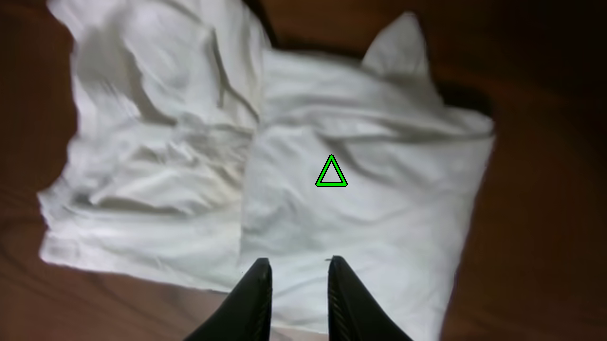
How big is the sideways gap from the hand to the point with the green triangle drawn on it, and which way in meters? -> For the point with the green triangle drawn on it: 0.020 meters right.
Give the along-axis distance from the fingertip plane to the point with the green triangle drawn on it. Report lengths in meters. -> It's 0.119 meters.
